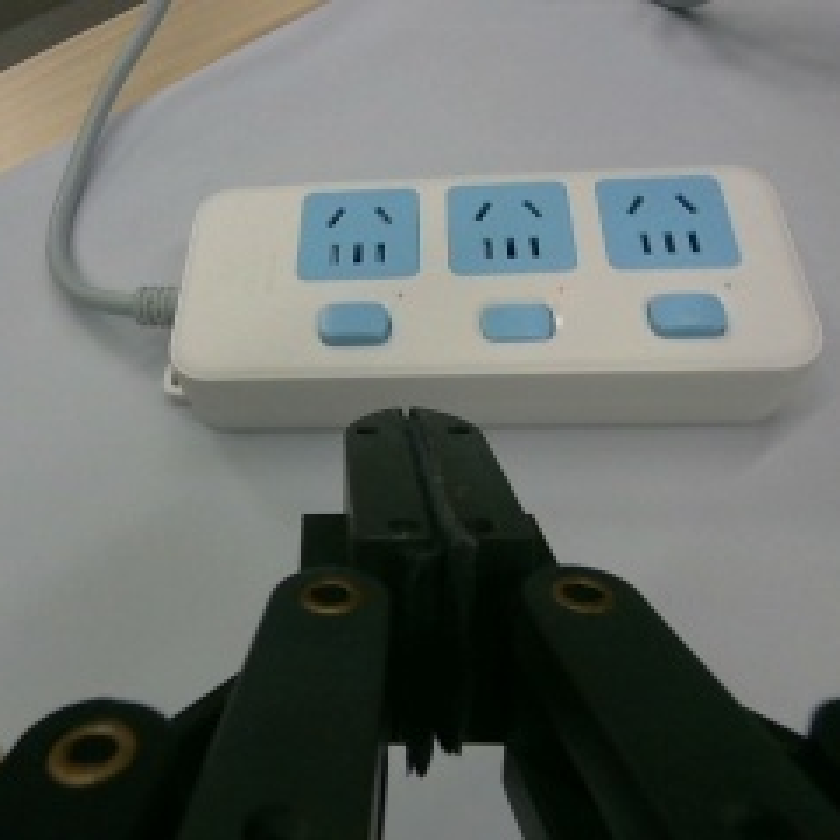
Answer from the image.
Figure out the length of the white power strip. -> 6.6 inches
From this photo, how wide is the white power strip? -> 2.8 inches
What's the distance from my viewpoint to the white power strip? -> 7.9 inches
